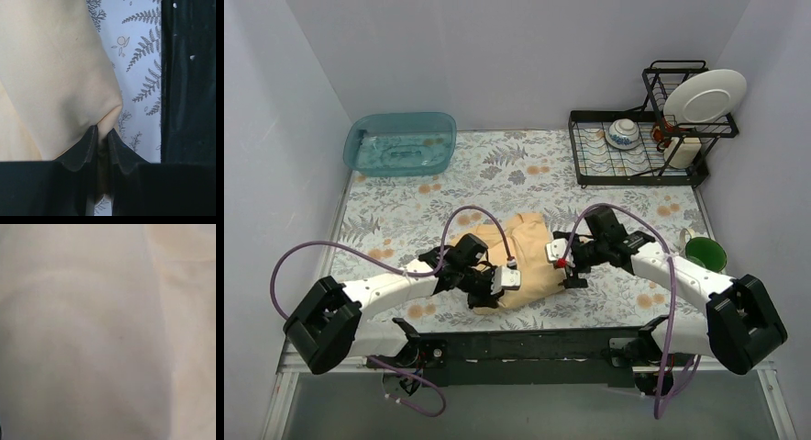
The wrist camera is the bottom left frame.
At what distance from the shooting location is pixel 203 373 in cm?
21.7

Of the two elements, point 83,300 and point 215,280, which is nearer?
point 83,300

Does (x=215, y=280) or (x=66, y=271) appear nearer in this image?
(x=66, y=271)

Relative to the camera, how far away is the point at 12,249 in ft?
0.594

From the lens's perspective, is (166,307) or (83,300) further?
(166,307)

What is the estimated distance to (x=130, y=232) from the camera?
196 mm

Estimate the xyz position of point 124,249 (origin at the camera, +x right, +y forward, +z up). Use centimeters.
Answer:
(0.7, 19.4, 3.6)

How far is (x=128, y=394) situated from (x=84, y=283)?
0.169 ft

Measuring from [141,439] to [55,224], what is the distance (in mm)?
100

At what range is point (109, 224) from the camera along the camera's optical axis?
0.191m

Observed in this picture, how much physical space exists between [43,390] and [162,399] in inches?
2.20

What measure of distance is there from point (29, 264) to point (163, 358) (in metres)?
0.074

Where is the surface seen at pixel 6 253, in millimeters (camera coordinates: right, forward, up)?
(-41, 182, 31)

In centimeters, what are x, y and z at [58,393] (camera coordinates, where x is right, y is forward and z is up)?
(-2.1, 18.4, -2.6)

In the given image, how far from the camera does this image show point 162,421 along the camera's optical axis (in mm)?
202

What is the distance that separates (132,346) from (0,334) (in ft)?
0.185

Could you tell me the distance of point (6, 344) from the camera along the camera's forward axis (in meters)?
0.183

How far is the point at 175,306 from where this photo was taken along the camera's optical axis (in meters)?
0.214

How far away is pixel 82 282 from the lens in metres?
0.184

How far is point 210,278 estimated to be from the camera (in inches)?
8.39
